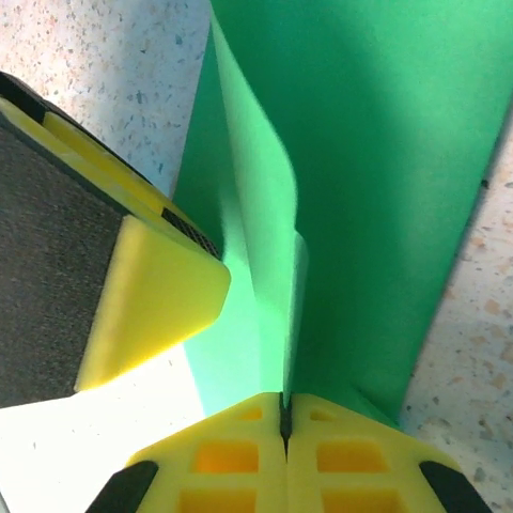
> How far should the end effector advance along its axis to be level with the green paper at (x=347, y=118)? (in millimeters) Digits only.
37
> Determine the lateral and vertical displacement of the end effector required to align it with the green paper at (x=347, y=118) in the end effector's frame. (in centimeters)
1.4 right, then 5.9 up
